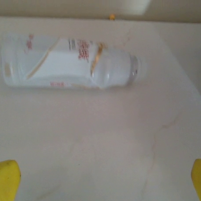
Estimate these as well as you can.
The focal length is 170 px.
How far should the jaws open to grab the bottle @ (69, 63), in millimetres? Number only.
67
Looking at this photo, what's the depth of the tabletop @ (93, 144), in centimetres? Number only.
24.5
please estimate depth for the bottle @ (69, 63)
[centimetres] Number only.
21.3
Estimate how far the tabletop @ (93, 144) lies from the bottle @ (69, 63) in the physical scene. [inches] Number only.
4.6
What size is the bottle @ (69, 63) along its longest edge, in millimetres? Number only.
194
